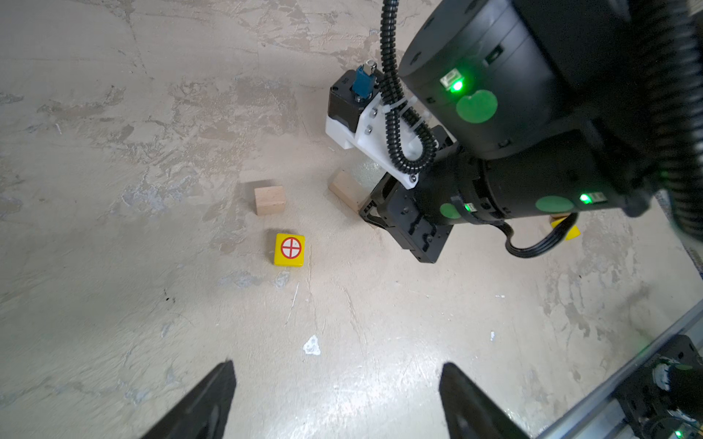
- I need the width of the small tan cube at <269, 195>. Answer in meters. Return JSON.
- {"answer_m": 0.03}
- how wide the yellow cube at <289, 256> is (meters)? Return JSON.
- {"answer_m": 0.03}
- Looking at this photo, what's the depth of the yellow cube at <289, 256> (meters)? Return JSON.
- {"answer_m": 0.25}
